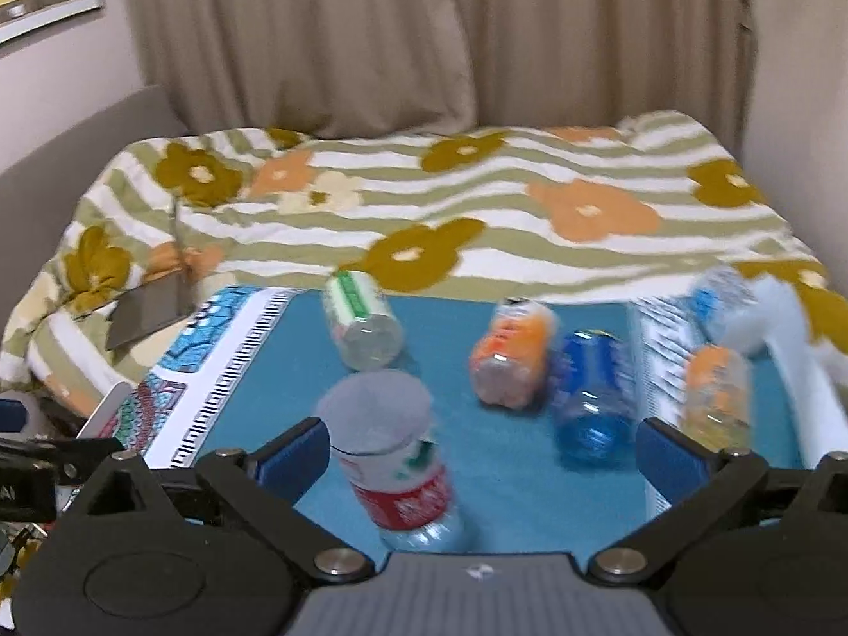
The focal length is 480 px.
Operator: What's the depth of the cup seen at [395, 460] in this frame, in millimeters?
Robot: ~234 mm
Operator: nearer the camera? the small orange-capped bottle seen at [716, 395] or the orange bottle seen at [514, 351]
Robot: the small orange-capped bottle
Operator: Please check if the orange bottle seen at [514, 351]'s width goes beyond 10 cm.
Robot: no
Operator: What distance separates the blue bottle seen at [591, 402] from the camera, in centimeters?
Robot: ~32.2 cm
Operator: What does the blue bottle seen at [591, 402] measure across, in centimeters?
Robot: ~5.5 cm
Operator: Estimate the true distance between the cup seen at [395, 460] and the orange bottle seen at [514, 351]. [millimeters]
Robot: ~162 mm
